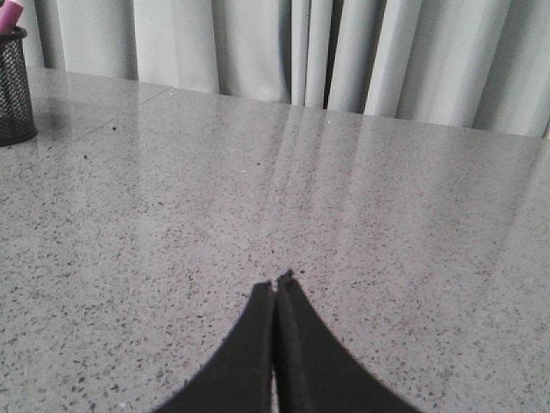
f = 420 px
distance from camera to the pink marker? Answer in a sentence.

The image puts the pink marker at a depth of 15 in.

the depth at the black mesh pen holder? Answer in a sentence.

From the lens, the black mesh pen holder is about 16 in away.

